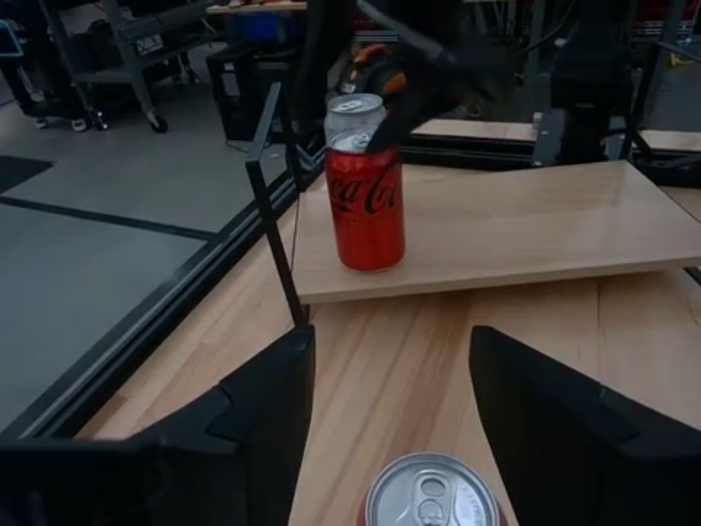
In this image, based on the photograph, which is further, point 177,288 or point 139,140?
point 139,140

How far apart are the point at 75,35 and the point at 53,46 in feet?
0.716

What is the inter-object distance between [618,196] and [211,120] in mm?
3551

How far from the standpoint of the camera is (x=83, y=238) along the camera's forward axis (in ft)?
7.890

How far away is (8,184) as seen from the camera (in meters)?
3.047

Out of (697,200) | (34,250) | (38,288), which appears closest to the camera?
(697,200)

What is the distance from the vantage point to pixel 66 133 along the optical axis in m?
3.721

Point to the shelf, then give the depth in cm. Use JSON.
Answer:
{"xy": [511, 219], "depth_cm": 49.5}

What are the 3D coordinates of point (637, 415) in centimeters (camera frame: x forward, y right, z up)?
(6.5, 4.0, -2.1)

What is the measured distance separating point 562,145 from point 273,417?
65.6 centimetres

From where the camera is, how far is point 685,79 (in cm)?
311.9

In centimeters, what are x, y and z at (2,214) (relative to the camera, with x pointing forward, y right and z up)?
(271.8, -201.0, 28.2)

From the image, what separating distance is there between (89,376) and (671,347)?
0.506m

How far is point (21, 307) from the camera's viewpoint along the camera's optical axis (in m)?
2.000

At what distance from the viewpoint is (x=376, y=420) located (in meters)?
0.371

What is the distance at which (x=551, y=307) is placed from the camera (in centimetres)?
45.2

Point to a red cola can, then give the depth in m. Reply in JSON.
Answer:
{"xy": [365, 202], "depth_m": 0.404}

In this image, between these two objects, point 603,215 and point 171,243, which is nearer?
point 603,215

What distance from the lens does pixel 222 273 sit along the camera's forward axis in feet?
1.783
